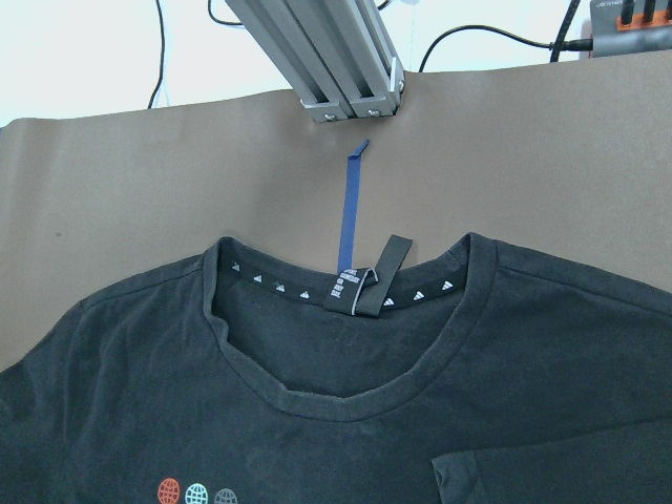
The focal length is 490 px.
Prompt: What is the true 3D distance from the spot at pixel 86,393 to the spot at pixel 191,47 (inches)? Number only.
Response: 16.1

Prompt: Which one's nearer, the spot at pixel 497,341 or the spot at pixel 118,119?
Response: spot at pixel 497,341

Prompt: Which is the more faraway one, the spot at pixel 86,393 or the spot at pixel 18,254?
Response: spot at pixel 18,254

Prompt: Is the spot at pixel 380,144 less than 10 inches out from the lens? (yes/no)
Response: No

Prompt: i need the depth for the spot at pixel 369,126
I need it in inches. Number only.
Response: 13.7

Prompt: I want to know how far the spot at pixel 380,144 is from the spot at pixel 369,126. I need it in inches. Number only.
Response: 0.7

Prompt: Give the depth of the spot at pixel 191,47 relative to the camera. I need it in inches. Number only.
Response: 22.9

